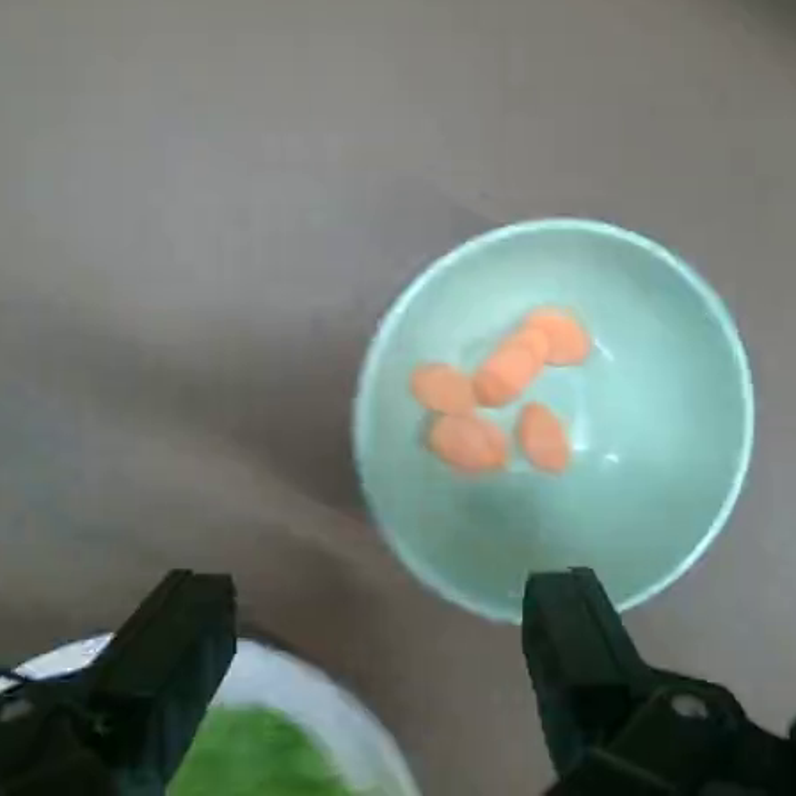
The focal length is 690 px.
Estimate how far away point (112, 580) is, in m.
0.247
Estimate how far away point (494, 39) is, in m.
0.251
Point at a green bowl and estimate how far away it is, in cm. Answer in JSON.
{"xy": [658, 409], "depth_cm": 23.6}
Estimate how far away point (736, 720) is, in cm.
9.1
